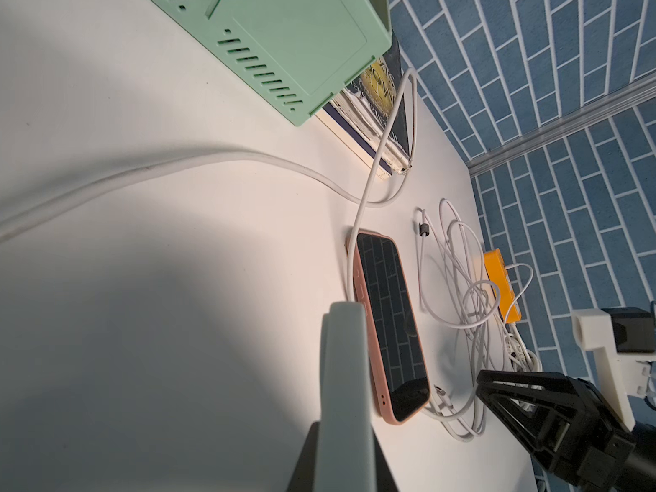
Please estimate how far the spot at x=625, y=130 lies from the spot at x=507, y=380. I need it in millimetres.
671 mm.
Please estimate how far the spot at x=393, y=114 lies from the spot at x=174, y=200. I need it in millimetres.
168 mm.
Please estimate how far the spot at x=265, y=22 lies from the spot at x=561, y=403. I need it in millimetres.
345 mm.
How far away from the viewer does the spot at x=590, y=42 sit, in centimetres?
50.2 cm.
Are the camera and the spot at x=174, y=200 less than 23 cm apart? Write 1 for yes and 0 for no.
1
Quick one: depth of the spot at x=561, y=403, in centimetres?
22.3 cm.
